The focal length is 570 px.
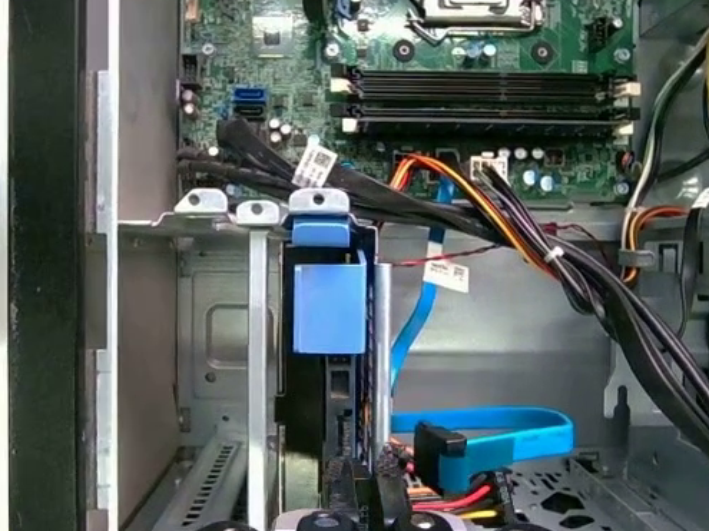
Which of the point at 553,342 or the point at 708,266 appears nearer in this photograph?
the point at 708,266

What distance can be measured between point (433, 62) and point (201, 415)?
232 mm

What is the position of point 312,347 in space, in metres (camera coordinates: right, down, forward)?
(-0.012, 0.024, 0.165)

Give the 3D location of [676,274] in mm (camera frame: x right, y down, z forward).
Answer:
(146, 4, 263)

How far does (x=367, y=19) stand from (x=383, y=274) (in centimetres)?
18.4

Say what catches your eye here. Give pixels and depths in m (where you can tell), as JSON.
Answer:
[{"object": "disk", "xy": [325, 402], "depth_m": 0.171}, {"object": "blue flat cable", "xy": [486, 432]}]

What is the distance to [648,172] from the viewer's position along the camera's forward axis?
0.30m

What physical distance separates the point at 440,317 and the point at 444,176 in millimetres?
91

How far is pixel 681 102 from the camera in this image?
1.044 ft

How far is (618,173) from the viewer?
0.31m

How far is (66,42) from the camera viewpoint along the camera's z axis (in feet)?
0.47

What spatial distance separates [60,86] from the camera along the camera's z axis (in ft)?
0.47

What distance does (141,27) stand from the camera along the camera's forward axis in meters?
0.24

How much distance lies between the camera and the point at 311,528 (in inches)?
4.40

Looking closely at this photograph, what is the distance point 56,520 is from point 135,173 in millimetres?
135

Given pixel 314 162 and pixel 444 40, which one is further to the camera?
pixel 444 40

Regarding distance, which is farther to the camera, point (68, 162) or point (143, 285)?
point (143, 285)

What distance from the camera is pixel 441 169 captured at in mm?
267
